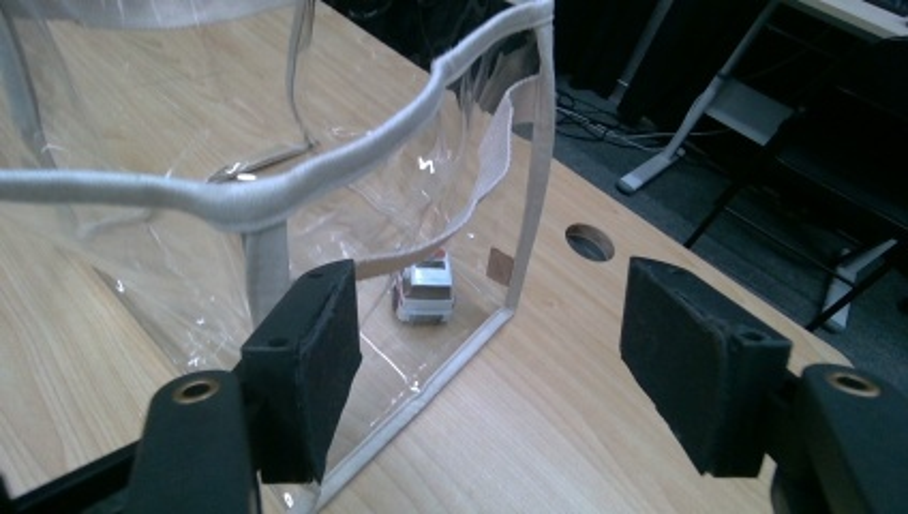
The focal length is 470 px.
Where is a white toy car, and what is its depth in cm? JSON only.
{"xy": [425, 281], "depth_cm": 30.7}
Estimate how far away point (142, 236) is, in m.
0.324
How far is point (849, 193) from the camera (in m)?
1.189
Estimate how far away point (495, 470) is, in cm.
27.6
